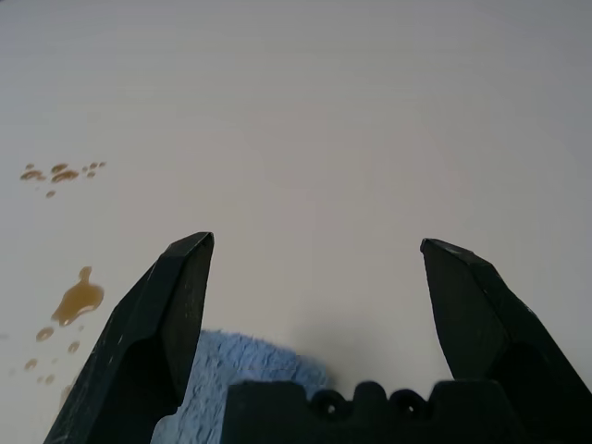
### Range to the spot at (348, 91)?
35.6 cm

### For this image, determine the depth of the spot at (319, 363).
18.5 cm

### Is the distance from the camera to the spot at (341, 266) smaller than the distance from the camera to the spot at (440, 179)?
Yes

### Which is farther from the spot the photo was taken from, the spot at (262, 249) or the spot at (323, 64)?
The spot at (323, 64)

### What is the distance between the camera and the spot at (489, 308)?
8.4 cm

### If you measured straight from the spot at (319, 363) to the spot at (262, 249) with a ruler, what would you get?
8.4 cm

